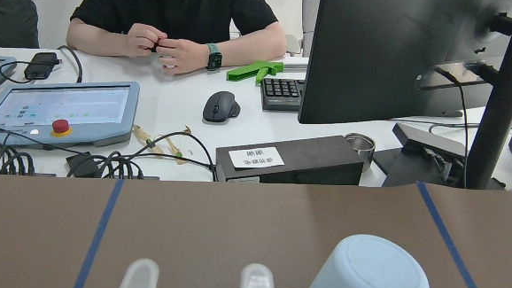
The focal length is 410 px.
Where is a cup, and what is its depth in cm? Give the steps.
Location: (363, 144)
Edges: (356, 133), (371, 161)
Size in the image = sqrt((371 - 356)**2 + (161 - 133)**2) = 32 px
True size ~ 5.8 cm
Depth = focal length * true size / size in the image = 410 * 5.8 / 32 = 74.3 cm
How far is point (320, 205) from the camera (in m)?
0.52
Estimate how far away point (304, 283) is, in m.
0.42
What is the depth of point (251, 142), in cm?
81.0
